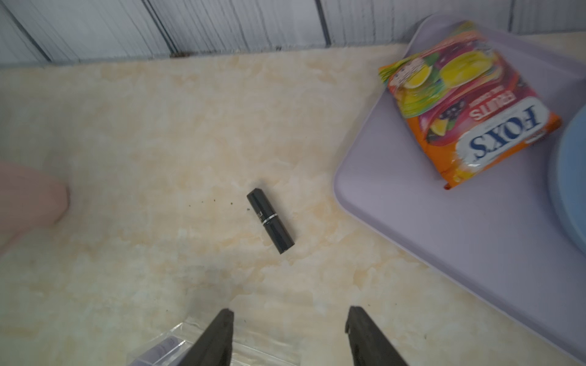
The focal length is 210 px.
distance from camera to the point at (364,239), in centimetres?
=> 22.9
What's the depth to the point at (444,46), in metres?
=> 0.222
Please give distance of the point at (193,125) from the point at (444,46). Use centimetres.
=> 31.2
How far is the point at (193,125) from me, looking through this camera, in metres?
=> 0.282
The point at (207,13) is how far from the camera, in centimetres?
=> 25.5
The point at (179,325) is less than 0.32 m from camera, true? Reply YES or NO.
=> YES
